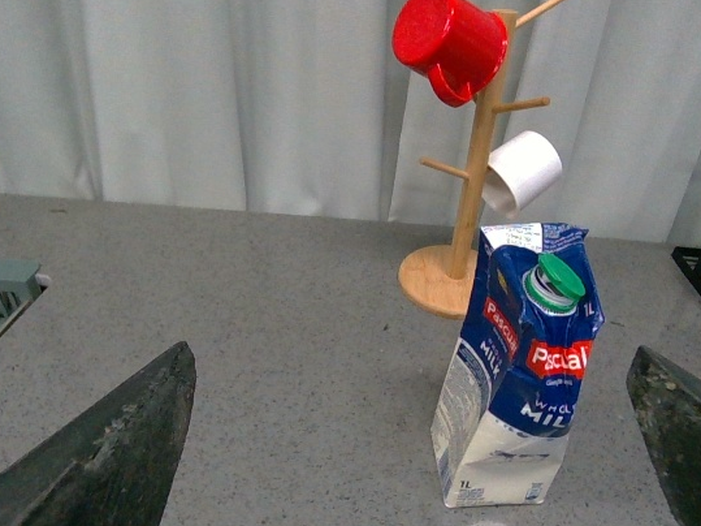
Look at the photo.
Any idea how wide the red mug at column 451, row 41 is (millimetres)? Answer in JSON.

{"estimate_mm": 92}

